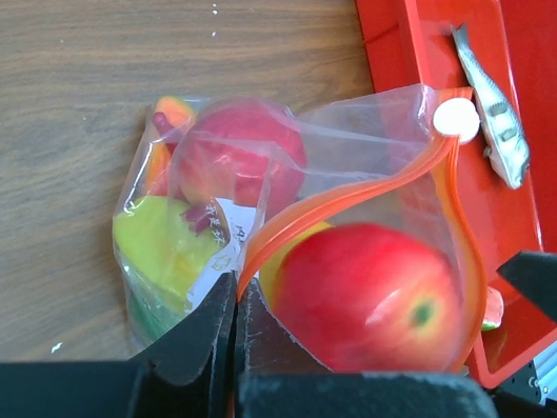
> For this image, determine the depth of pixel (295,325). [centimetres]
16.0
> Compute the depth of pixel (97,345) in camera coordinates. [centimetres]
29.7
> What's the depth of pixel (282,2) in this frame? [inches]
15.6
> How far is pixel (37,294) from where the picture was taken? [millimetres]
279
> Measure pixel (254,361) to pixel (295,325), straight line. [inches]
3.5
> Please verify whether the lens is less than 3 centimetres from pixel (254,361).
nope
